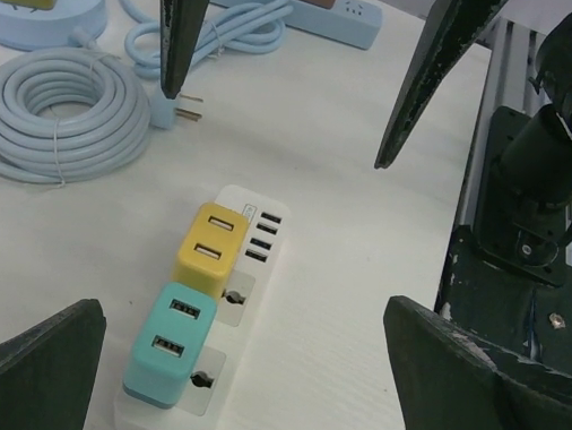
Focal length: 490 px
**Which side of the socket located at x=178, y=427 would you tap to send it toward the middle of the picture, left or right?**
left

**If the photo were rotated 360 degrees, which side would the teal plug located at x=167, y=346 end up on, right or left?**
left

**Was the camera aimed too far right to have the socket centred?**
yes

